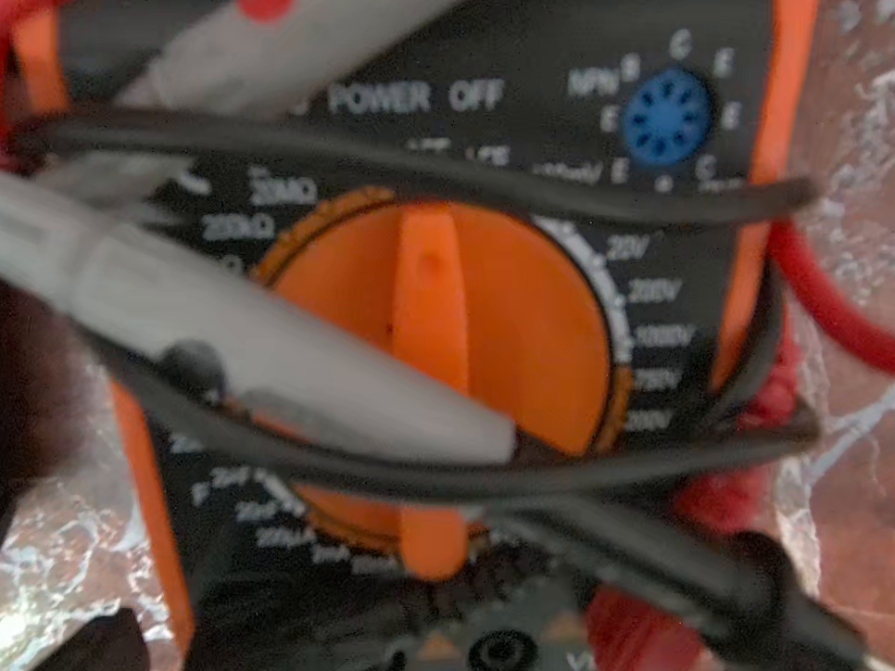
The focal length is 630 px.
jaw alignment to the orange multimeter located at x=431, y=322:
left: 0.001 m, up: 0.057 m
